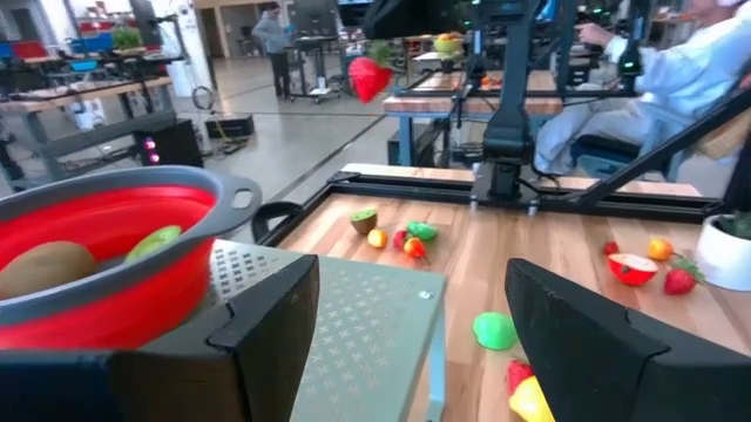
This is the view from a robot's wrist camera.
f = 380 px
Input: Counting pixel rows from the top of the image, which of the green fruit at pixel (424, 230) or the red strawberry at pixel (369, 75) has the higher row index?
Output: the green fruit
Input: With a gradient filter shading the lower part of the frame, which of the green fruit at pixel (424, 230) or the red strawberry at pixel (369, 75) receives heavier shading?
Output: the green fruit
